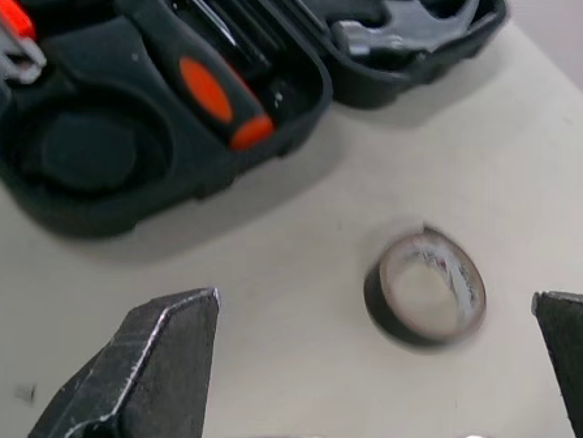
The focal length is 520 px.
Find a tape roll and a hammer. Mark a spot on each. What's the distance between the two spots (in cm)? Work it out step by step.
Tape roll: at (430, 248), depth ≈ 23.6 cm
Hammer: at (411, 29), depth ≈ 27.7 cm
Offset across the image ≈ 12.2 cm
Depth offset = 27.7 - 23.6 = 4.1 cm
Total distance = √(offset across the image² + depth offset²) = √(12.2² + 4.1²) = 12.9 cm
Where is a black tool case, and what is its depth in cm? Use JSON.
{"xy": [96, 146], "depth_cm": 19.4}
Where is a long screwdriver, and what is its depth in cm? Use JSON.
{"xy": [189, 61], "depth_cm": 22.0}
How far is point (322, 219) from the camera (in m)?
0.229
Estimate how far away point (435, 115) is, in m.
0.283
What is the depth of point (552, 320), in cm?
9.8
